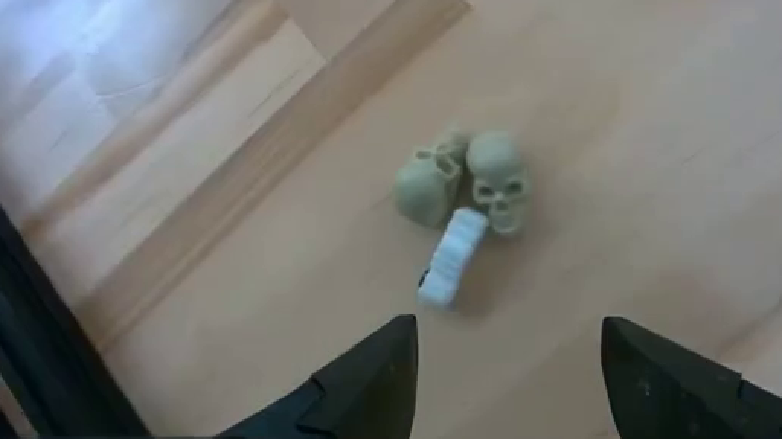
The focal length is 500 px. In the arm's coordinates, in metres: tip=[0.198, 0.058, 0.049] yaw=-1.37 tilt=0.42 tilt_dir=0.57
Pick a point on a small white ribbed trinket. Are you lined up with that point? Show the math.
Small white ribbed trinket: at (455, 258)
Going straight down, the gripper lands at: (525, 314)
Offset right in the image ≈ -0.023 m
Offset up in the image ≈ 0.019 m
Image right, in the arm's axes = (cos(yaw), sin(yaw)) = (cos(-1.37), sin(-1.37)) = (0.199, -0.980)
Image up, in the arm's axes = (-sin(yaw), cos(yaw)) = (0.980, 0.199)
Move = offset right × image right + offset up × image up = -0.023 × (0.199, -0.980) + 0.019 × (0.980, 0.199) = (0.014, 0.026) m
Target = tip + move = (0.198, 0.058) + (0.014, 0.026) = (0.212, 0.084) m
Length of the move = √(0.014² + 0.026²) = 0.030 m
Lined up (within 0.02 m)? 0.030 ≥ 0.02, so no
